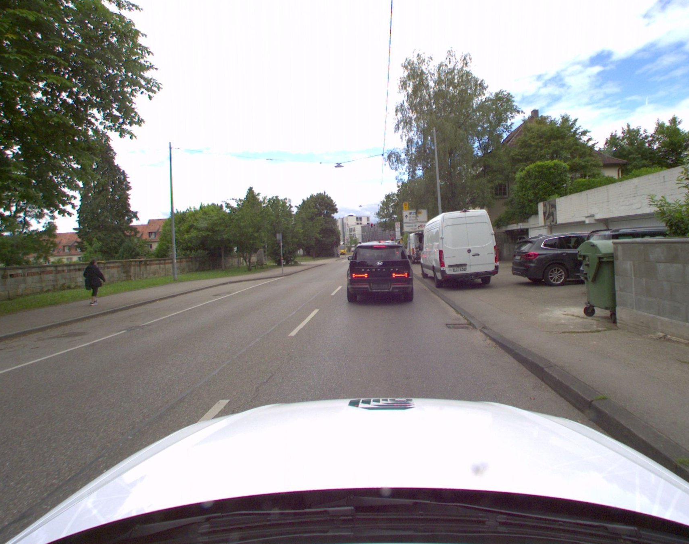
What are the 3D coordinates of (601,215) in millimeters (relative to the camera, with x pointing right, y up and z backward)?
(10682, 2325, -15336)

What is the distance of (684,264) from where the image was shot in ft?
15.3

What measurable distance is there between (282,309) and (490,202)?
22.9 meters

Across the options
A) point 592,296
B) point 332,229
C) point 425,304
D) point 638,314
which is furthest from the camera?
point 332,229

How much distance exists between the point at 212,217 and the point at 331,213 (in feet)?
114

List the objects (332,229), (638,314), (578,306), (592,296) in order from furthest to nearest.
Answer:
1. (332,229)
2. (578,306)
3. (592,296)
4. (638,314)

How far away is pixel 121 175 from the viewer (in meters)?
58.0

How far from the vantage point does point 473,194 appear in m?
28.0

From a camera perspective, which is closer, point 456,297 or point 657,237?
point 657,237

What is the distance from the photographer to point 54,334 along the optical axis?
986 centimetres

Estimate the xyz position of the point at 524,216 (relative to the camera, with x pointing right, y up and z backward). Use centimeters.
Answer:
(1184, 359, -2472)

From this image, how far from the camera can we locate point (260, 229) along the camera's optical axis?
1268 inches

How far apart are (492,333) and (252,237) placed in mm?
26821

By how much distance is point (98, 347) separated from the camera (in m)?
7.70

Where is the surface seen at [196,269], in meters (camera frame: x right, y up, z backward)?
(-12.90, 0.27, -35.90)

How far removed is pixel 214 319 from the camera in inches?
393

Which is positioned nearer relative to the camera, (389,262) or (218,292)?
(389,262)

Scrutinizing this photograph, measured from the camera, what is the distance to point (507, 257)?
28.4 m

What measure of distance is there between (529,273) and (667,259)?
24.0ft

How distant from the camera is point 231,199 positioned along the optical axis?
30.6 m

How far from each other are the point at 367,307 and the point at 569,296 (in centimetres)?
523

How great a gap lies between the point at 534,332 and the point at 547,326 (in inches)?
18.8

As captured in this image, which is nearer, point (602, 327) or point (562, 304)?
point (602, 327)
